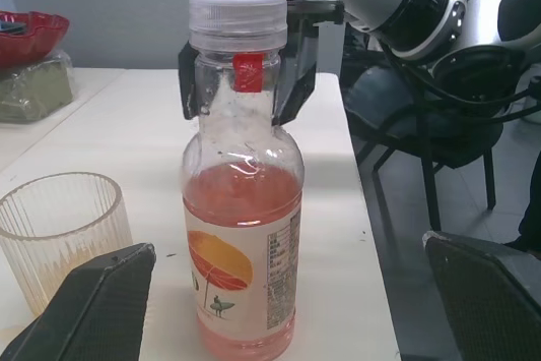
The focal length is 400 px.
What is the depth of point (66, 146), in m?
0.480
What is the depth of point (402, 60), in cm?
32.4
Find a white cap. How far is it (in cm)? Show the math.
Position in the image: (234, 20)
Edges: (190, 19), (286, 19)
Size in the image = 286 - 190 = 96 px
True size: about 3.6 cm
Depth = focal length * true size / size in the image = 400 * 3.6 / 96 = 15.0 cm
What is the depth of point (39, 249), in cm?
19.5
